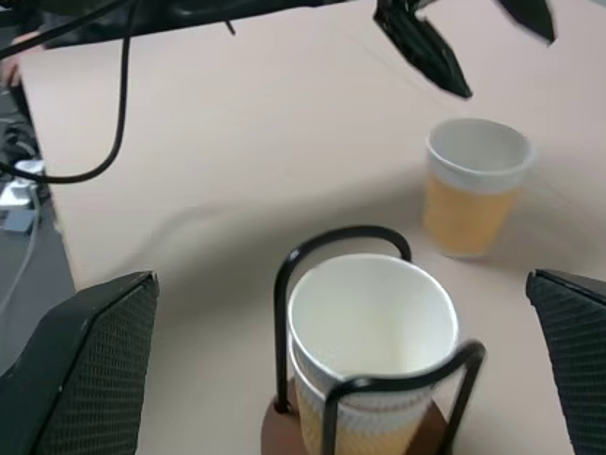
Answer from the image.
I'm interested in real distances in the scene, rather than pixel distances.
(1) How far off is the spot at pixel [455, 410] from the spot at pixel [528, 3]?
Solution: approximately 25cm
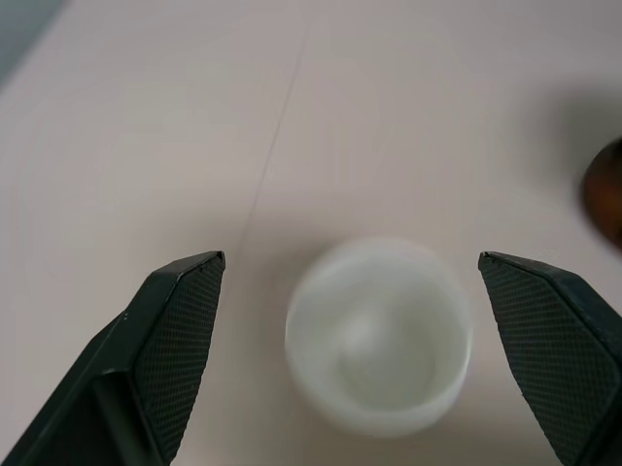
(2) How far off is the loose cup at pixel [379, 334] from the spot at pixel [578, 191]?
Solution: approximately 16cm
